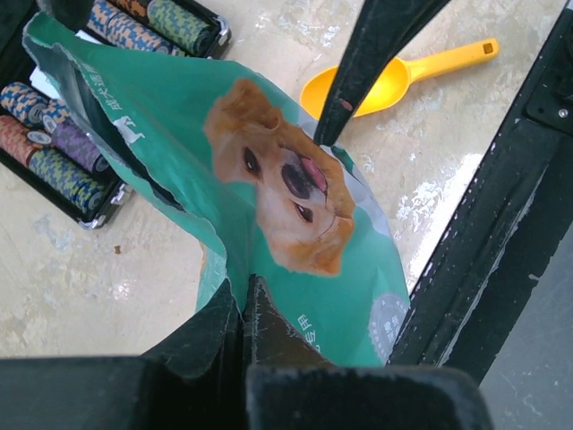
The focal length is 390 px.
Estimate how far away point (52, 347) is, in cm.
50.2
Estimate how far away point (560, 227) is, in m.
0.42
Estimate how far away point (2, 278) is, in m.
0.51
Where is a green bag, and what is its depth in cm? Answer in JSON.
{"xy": [265, 193], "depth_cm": 17.9}
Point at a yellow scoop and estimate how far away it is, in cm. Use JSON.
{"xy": [405, 72], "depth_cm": 41.8}
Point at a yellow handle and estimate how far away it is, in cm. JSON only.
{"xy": [475, 53], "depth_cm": 41.9}
